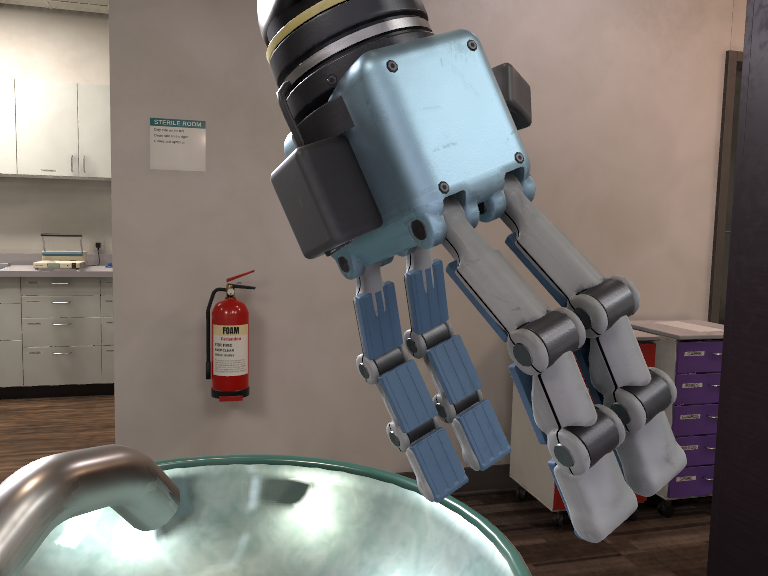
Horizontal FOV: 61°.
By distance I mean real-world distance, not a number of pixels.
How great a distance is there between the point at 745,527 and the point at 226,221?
2.10 meters

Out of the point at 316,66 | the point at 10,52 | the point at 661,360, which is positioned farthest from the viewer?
the point at 10,52

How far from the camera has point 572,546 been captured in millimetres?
2589

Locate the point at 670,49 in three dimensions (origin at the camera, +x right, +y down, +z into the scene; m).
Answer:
(1.373, -1.143, 3.132)

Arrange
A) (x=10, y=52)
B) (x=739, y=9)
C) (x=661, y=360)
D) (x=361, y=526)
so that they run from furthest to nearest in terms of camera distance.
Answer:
(x=10, y=52)
(x=739, y=9)
(x=661, y=360)
(x=361, y=526)

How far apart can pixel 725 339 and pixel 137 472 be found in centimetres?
117.0

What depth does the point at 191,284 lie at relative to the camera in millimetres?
2658

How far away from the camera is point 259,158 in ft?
8.80

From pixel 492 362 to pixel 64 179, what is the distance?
12.218ft

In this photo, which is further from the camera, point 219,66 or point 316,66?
point 219,66

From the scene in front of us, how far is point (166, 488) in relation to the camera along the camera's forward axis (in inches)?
14.62

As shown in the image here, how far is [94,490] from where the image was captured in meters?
0.32

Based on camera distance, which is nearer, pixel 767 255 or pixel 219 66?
pixel 767 255

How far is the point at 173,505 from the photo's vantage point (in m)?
0.38

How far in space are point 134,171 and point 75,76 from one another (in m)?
2.97

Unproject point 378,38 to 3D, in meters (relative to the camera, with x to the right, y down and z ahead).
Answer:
(-0.002, -0.086, 0.226)

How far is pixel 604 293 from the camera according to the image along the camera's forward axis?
0.692 ft

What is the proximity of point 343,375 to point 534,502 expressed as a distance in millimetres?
1067

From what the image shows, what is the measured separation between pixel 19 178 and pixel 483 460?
546.1cm

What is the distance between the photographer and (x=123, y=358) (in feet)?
8.59

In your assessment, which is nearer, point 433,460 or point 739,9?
point 433,460

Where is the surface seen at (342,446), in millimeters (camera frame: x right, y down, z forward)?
(-184, 701, 2890)

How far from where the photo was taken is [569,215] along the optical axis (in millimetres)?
3074
